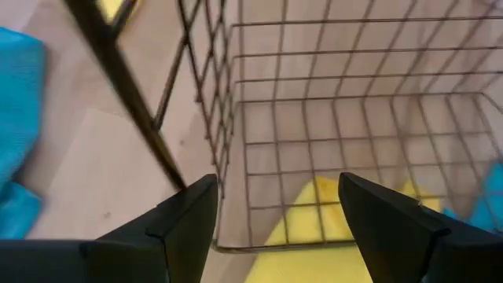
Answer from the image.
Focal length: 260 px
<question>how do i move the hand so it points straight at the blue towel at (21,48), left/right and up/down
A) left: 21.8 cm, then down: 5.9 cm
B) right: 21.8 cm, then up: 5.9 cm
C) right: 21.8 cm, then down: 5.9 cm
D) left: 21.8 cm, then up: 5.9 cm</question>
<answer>D</answer>
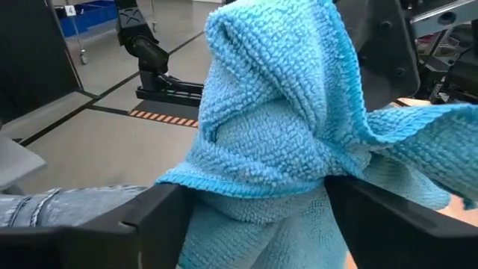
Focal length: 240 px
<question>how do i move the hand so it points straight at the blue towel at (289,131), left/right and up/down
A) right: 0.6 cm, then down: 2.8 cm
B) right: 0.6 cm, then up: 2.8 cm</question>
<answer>B</answer>
